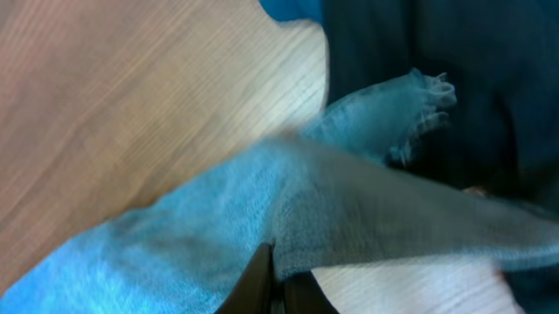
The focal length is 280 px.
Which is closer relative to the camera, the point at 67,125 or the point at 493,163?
the point at 493,163

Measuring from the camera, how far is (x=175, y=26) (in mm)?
285

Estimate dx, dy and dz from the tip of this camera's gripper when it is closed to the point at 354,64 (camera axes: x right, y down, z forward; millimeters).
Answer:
(67, -115, 151)

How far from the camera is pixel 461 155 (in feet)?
0.764

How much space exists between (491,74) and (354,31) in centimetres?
11.1

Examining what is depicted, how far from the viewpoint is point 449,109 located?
0.752 feet

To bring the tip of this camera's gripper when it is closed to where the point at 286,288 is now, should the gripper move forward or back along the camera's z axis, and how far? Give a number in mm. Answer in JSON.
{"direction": "back", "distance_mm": 31}

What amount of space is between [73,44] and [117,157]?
5.30 inches

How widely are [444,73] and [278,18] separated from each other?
0.493ft

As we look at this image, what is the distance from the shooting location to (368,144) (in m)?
0.246

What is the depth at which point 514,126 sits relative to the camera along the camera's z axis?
8.52 inches

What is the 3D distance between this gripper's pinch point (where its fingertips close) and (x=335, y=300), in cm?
23.6

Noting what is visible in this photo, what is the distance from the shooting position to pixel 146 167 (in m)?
0.319

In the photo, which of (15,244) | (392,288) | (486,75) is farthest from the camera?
(15,244)

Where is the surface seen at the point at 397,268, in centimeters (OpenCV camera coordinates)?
(11.7, 10.9, 27.2)

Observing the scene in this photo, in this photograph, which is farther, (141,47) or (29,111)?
(29,111)

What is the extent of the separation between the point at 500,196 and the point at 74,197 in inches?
17.74

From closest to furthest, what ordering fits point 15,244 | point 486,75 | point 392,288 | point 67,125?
1. point 486,75
2. point 392,288
3. point 67,125
4. point 15,244

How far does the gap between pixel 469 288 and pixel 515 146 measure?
137 millimetres

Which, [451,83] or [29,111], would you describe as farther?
[29,111]

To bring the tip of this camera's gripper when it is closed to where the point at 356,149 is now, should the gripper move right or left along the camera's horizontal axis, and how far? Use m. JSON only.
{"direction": "right", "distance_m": 0.070}

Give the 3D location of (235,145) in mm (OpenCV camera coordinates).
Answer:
(-42, -11, 290)

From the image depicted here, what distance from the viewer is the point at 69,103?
0.329m

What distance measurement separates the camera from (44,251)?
14.84 inches

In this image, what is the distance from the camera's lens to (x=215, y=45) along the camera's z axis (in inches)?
10.95

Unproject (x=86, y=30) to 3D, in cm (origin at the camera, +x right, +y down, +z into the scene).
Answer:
(-20.9, -13.8, 30.8)

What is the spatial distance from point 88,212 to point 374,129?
1.138ft
